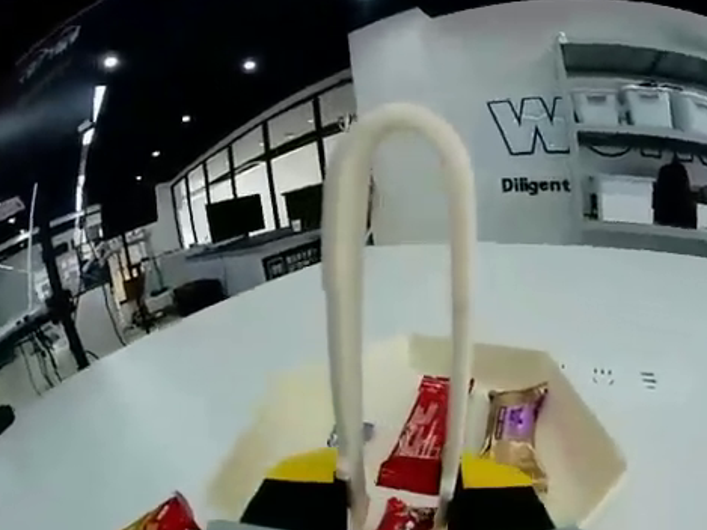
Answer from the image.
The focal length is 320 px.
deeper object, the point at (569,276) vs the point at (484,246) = the point at (484,246)
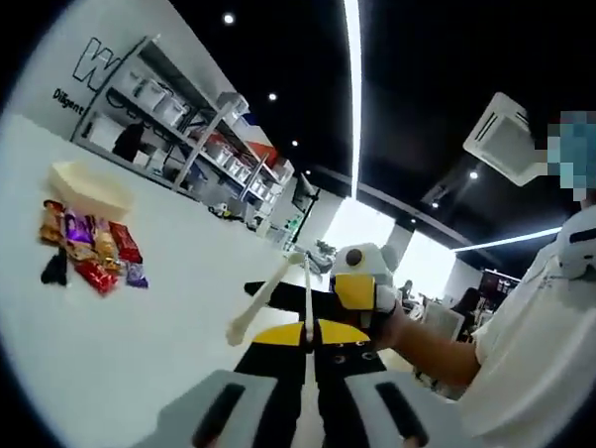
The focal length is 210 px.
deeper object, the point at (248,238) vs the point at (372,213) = the point at (372,213)
